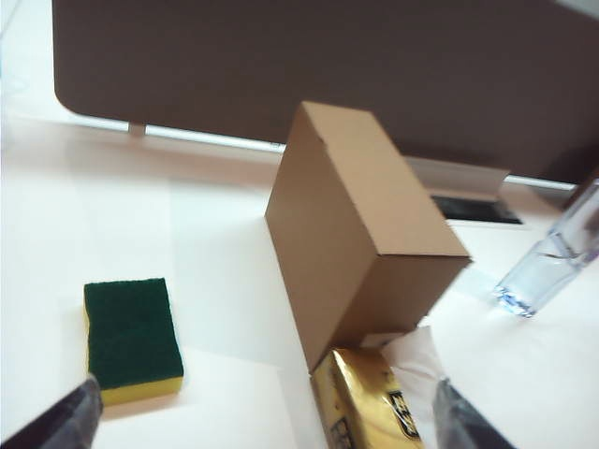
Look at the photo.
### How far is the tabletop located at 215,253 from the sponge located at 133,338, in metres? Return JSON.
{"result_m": 0.157}

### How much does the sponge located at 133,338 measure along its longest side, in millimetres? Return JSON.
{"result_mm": 108}

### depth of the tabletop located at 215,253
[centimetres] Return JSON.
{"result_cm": 49.6}

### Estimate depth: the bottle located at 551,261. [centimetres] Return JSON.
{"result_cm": 54.6}

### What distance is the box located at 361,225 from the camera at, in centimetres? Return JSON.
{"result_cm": 33.7}

